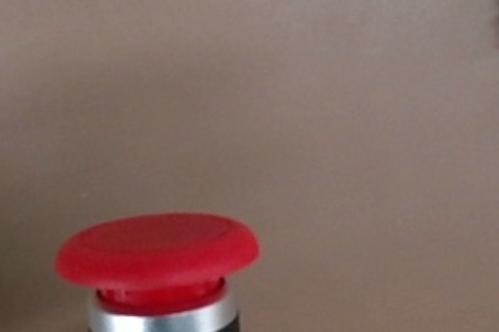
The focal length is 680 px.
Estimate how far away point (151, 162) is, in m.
0.44
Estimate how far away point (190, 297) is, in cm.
12.7
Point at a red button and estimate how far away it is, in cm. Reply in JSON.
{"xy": [164, 264], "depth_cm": 12.0}
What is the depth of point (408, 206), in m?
0.44
